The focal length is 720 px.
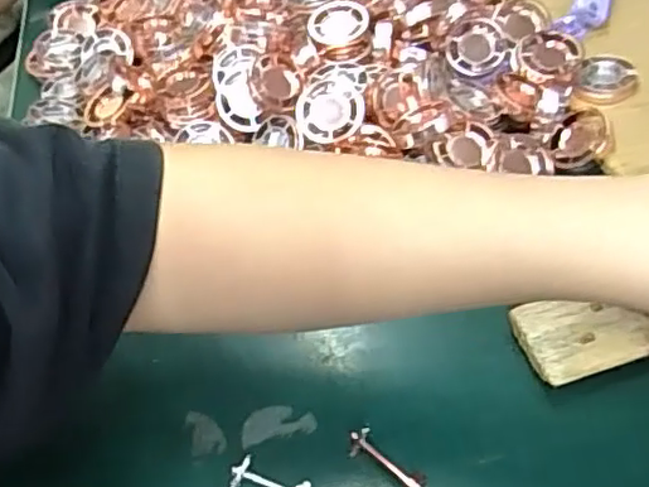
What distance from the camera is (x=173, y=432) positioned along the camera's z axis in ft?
1.174

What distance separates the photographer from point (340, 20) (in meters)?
0.501

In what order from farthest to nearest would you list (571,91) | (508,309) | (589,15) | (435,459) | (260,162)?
(589,15) > (571,91) > (508,309) > (435,459) > (260,162)

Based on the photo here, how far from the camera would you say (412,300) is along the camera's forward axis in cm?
29.0

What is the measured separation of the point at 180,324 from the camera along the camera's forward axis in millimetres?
308

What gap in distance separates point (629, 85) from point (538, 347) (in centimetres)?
20.0

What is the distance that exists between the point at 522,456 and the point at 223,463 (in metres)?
0.142

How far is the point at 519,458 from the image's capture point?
33.5 centimetres

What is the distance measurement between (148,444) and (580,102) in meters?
0.325

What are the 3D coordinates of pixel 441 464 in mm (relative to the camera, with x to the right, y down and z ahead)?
(55, 105, 337)

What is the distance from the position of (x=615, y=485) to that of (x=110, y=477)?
236 mm

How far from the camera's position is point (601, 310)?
369mm

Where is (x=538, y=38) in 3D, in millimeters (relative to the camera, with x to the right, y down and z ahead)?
(138, -131, 482)

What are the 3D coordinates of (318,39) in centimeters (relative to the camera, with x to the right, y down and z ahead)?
(-0.5, -13.5, 49.6)

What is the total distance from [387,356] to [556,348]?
0.084 m

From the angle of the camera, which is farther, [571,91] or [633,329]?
[571,91]

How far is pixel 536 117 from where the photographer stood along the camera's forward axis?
1.492ft

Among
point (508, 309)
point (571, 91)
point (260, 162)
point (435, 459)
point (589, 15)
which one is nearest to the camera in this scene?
point (260, 162)

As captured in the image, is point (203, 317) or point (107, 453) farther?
point (107, 453)

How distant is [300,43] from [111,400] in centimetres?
26.7

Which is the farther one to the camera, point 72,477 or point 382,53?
point 382,53

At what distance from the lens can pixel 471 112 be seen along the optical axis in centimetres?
45.9

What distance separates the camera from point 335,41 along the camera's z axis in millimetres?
494
